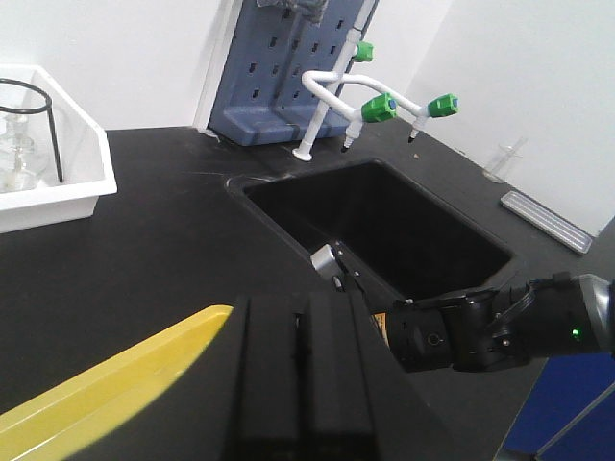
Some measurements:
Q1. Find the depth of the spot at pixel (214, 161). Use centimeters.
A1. 87.5 cm

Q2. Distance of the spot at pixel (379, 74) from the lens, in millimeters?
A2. 1378 mm

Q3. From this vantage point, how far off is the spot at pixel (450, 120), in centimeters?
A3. 150.0 cm

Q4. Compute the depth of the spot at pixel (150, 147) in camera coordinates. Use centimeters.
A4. 83.2 cm

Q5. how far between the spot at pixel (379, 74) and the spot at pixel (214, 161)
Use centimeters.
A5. 70.5 cm

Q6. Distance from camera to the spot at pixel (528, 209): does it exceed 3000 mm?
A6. No

